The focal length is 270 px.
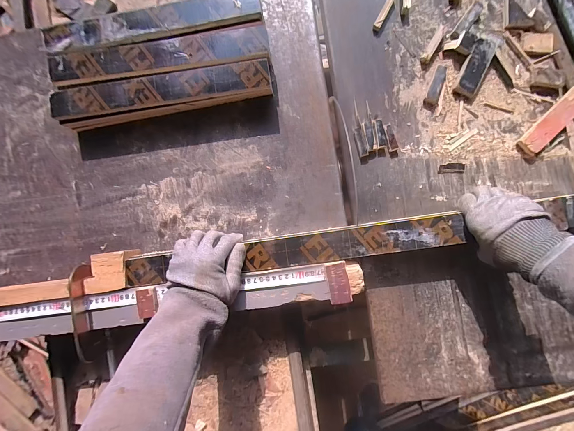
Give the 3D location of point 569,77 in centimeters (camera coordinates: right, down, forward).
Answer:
(120.2, -58.7, 116.3)

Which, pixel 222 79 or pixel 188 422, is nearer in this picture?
pixel 222 79

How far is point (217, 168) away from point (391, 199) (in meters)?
0.317

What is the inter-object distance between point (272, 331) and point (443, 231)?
0.351 meters

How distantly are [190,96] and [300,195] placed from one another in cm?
24.5

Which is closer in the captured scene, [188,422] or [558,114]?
[558,114]

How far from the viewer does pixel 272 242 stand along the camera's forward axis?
43.4 centimetres

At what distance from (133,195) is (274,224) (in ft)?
0.876

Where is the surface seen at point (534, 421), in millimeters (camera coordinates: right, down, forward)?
(1017, 843, 1123)

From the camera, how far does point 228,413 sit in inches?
22.01

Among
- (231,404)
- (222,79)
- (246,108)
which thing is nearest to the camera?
(222,79)

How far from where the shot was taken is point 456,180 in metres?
0.477

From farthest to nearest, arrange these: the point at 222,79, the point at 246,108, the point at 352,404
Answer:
1. the point at 352,404
2. the point at 246,108
3. the point at 222,79

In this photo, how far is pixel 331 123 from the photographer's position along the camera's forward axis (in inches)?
19.19

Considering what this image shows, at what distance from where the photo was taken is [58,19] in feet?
1.915

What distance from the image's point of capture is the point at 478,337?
0.464 meters

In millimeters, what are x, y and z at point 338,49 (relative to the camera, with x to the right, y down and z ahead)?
(93, -297, 490)

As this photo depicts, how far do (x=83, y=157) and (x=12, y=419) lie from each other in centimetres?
139.1

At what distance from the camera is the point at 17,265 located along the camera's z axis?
1.669ft

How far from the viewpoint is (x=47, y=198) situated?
0.511 metres

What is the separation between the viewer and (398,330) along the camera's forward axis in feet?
1.548

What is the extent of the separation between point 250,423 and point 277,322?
8.50 inches
